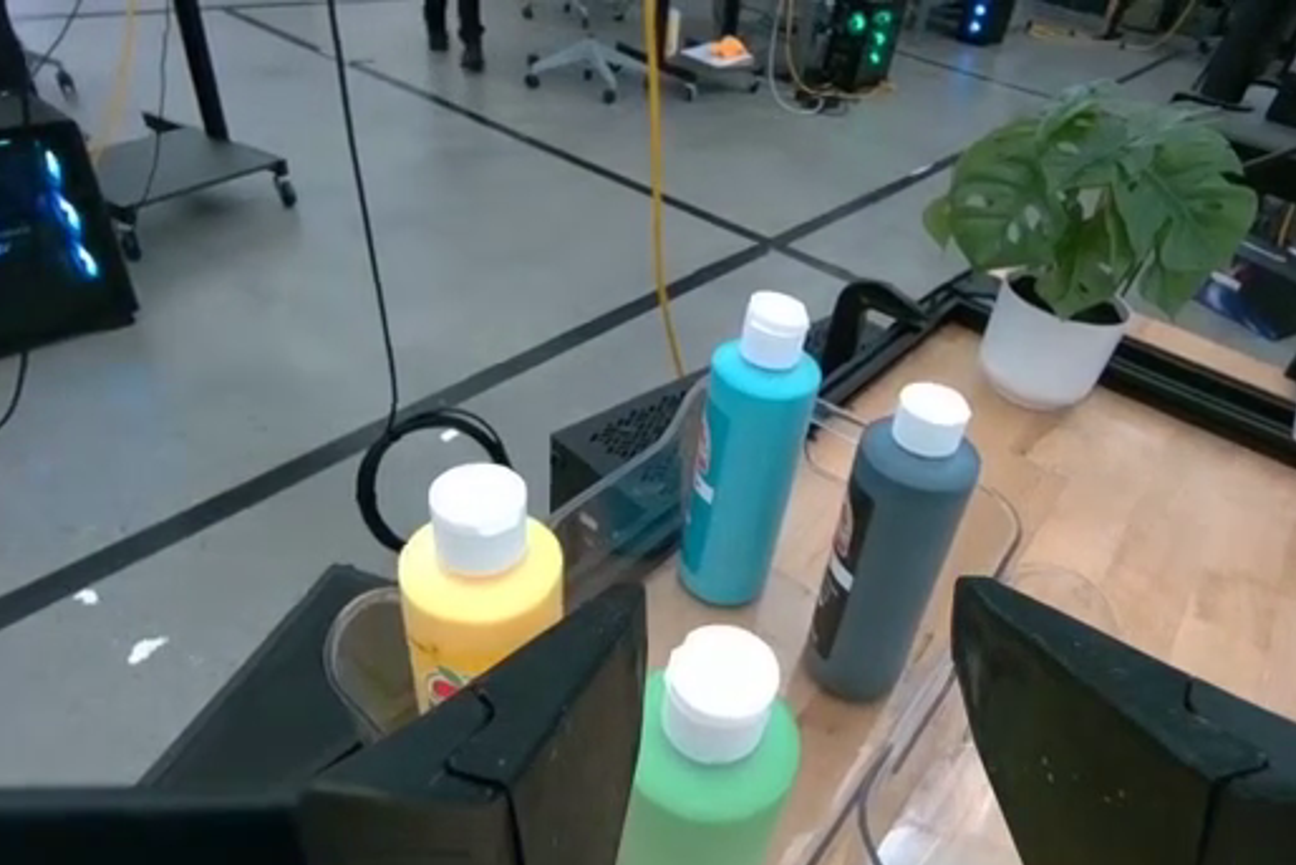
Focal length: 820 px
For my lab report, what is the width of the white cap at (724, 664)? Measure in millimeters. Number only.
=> 27
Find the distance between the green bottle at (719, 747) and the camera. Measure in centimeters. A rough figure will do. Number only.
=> 20
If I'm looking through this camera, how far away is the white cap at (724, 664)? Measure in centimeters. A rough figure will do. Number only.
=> 20
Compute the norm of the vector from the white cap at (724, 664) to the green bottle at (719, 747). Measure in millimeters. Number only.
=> 20
